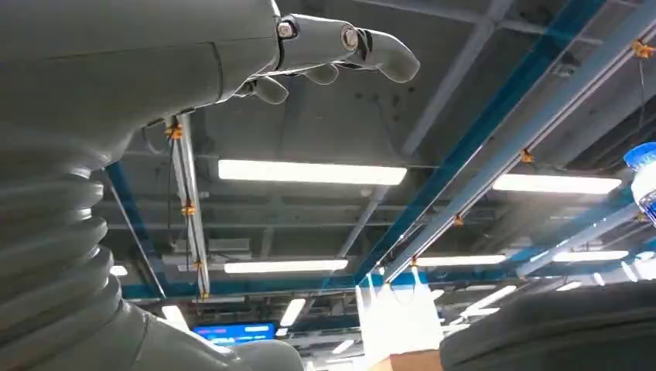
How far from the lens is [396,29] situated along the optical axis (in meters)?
1.917

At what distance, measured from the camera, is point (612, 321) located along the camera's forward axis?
30.9 cm

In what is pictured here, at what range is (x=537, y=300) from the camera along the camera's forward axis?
33.4cm
